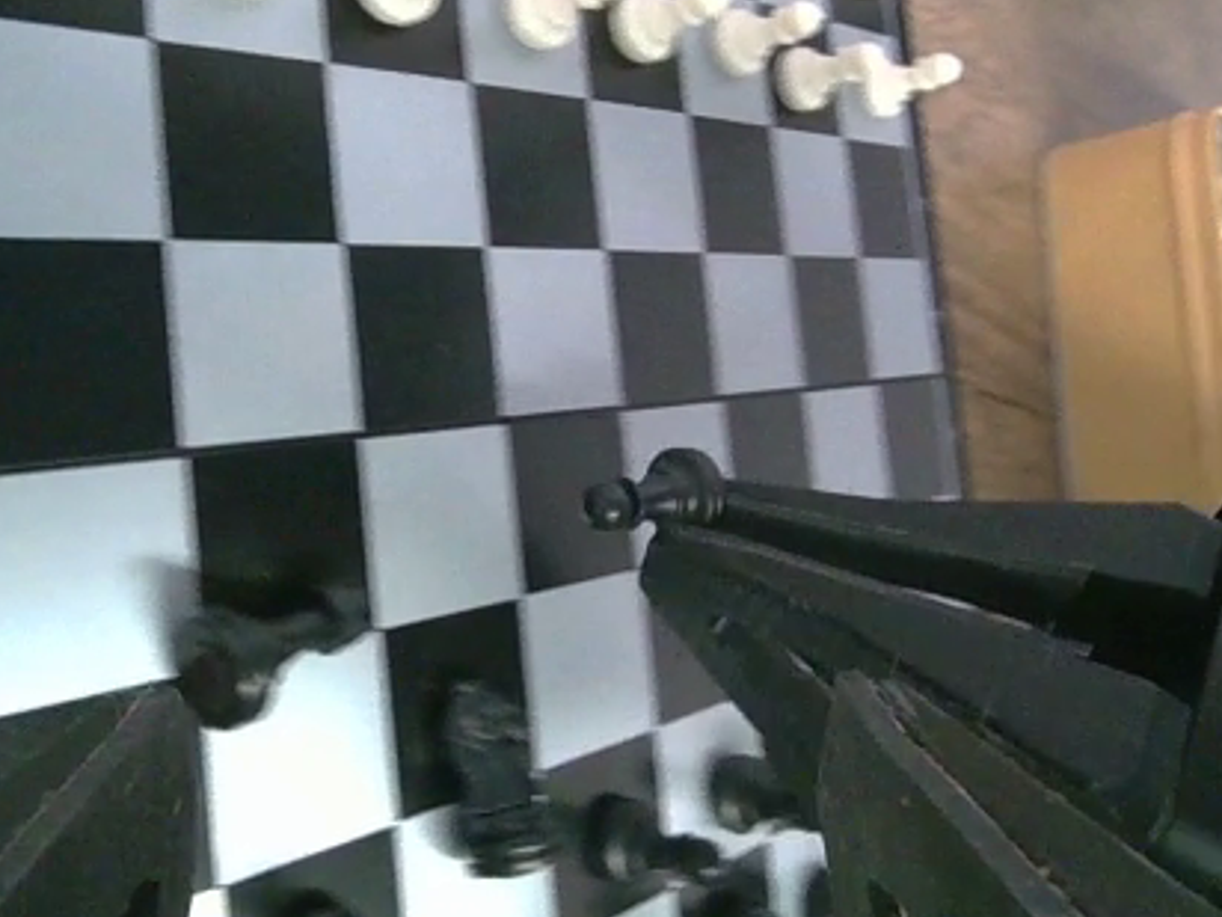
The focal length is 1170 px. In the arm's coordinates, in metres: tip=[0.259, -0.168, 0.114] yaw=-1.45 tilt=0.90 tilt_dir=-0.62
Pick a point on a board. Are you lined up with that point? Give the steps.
Board: at (212, 298)
Going straight down, the gripper lands at: (93, 671)
Gap right in the image ≈ 0.016 m
Gap up in the image ≈ 0.056 m
Image right, in the arm's axes = (cos(yaw), sin(yaw)) = (cos(-1.45), sin(-1.45)) = (0.121, -0.993)
Image up, in the arm's axes = (-sin(yaw), cos(yaw)) = (0.993, 0.121)
Move = gap right * image right + gap up * image up = 0.016 * (0.121, -0.993) + 0.056 * (0.993, 0.121) = (0.058, -0.009) m
Target = tip + move = (0.259, -0.168) + (0.058, -0.009) = (0.317, -0.177) m
Length of the move = sqrt(0.058^2 + (-0.009)^2) = 0.059 m
Lined up (within 0.02 m)? 0.059 >= 0.02, so no
